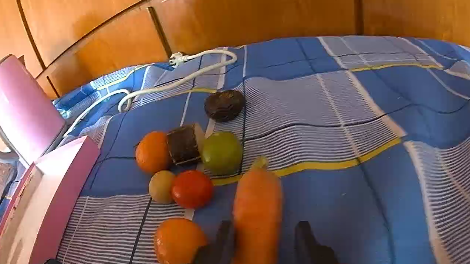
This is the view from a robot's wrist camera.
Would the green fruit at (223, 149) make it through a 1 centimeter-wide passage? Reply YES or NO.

NO

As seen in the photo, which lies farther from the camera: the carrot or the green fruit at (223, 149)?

green fruit

